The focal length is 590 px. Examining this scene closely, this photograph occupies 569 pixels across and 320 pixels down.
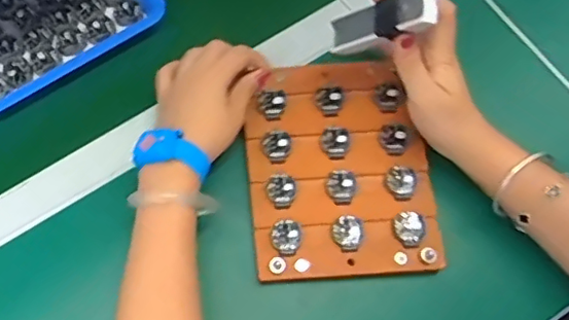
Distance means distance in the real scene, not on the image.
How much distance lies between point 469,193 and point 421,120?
7.5 cm

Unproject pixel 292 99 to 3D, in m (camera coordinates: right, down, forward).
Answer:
(0.006, -0.053, 0.528)

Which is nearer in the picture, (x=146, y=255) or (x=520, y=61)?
(x=146, y=255)

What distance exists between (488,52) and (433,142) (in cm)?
18.6

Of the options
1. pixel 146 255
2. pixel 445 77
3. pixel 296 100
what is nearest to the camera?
pixel 146 255

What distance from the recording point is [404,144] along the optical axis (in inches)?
20.28

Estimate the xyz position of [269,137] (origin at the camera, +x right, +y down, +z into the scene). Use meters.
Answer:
(-0.014, -0.019, 0.509)

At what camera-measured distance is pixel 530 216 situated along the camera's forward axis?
1.542ft

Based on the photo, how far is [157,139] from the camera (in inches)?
17.51

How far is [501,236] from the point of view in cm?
49.0

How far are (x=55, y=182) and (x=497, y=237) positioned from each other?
0.36m

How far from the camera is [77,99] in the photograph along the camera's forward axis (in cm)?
79.5

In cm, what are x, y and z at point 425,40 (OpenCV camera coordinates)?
(10.3, -8.8, 46.1)

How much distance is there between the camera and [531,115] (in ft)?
2.14

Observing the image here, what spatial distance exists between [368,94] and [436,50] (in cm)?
8.1

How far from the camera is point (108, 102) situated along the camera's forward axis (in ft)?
2.64

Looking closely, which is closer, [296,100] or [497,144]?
[497,144]

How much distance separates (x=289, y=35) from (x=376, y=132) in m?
0.12

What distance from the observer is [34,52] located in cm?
53.7

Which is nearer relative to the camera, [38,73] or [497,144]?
[497,144]

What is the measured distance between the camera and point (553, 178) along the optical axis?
464mm

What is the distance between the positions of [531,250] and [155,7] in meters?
0.39

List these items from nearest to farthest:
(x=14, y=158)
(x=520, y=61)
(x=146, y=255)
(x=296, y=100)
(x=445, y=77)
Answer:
(x=146, y=255) → (x=445, y=77) → (x=296, y=100) → (x=520, y=61) → (x=14, y=158)
